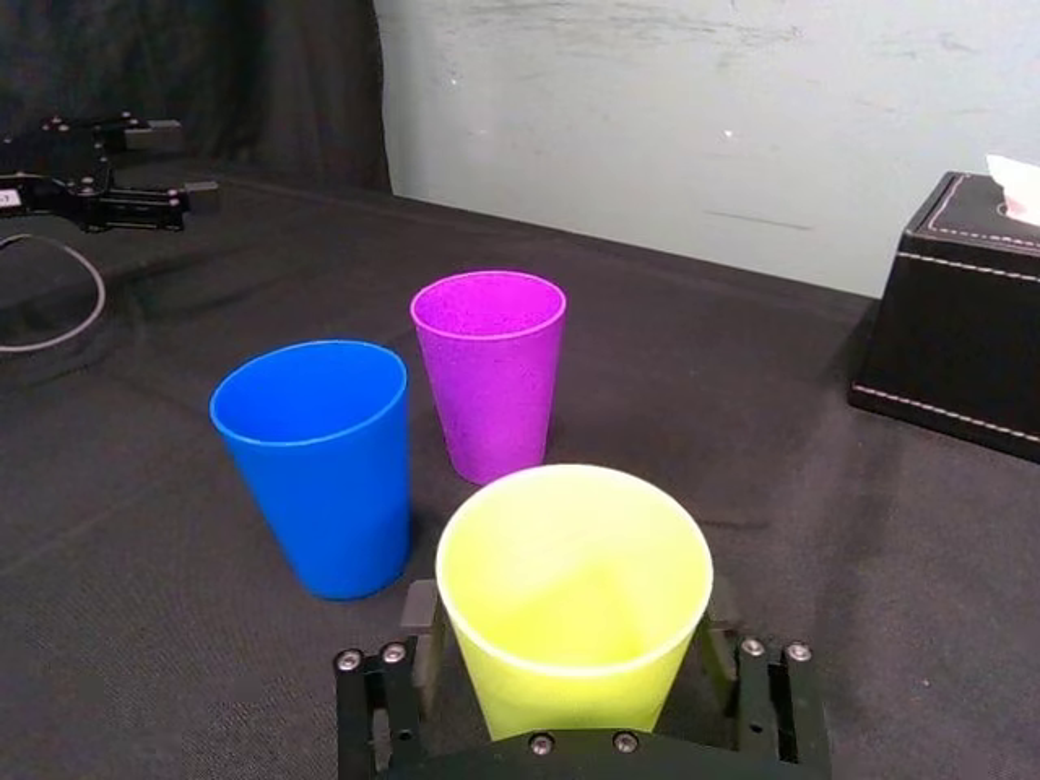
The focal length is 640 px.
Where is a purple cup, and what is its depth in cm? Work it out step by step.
Pixel: (507, 348)
Edges: (433, 389), (558, 355)
Apparent span = √((558 − 433)² + (389 − 355)²) = 130 px
Physical span ≈ 5.3 cm
Depth = focal length × physical span ÷ apparent span = 640 × 5.3 ÷ 130 = 26.1 cm
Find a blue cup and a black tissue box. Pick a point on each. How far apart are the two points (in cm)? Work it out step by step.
Blue cup: pixel (312, 421), depth ≈ 24.9 cm
Black tissue box: pixel (951, 364), depth ≈ 29.8 cm
Gap in the image plane ≈ 28.4 cm
Depth gap = 29.8 − 24.9 = 4.9 cm
Straight-line distance = √(gap in the image plane² + depth gap²) = √(28.4² + 4.9²) = 28.8 cm
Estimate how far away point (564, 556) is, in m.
0.178
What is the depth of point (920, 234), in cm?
28.2
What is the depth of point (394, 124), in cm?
98.7
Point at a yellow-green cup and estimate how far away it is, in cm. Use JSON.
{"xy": [576, 567], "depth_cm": 17.9}
